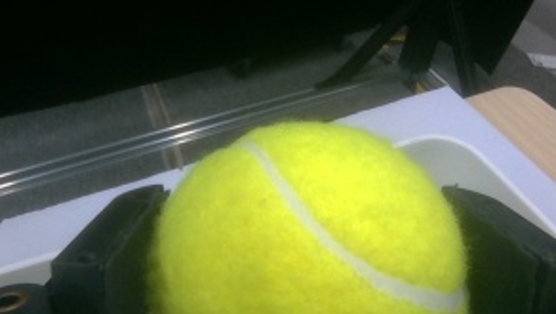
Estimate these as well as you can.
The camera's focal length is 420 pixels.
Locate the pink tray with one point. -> no pink tray in this image
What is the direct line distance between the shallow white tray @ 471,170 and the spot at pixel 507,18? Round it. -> 4 feet
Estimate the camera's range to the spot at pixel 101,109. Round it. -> 4 feet
